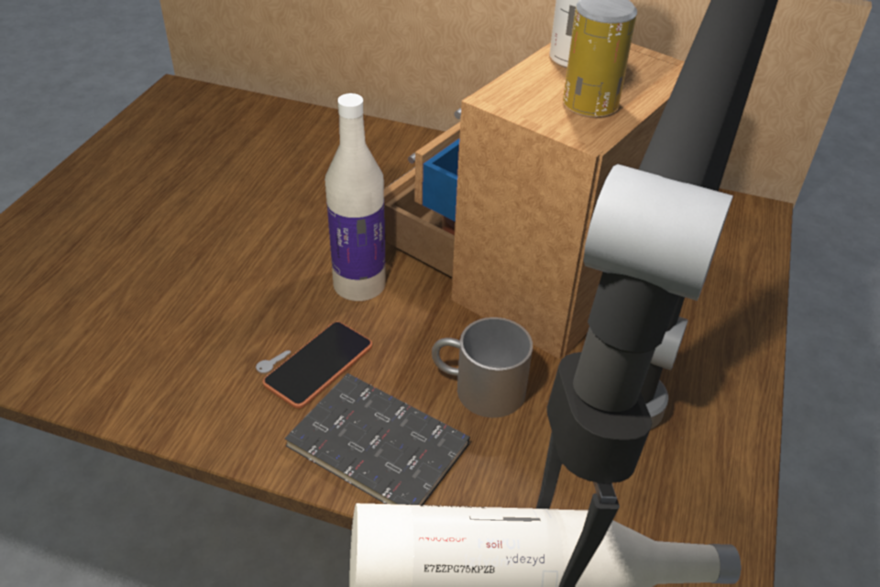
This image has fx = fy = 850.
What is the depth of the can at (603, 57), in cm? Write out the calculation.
Real size ≈ 6.3 cm
Endpoints: (570, 53), (627, 61)
Size in pixels = √((627 - 570)² + (61 - 53)²) = 58 px
Depth = focal length × real size / size in pixels = 850 × 6.3 / 58 = 92.3 cm
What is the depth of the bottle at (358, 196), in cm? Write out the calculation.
Real size ≈ 7.4 cm
Endpoints: (326, 198), (383, 195)
Size in pixels = √((383 - 326)² + (198 - 195)²) = 57 px
Depth = focal length × real size / size in pixels = 850 × 7.4 / 57 = 110.4 cm
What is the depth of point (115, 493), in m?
1.782
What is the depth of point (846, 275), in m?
2.358
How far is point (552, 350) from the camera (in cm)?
114.0
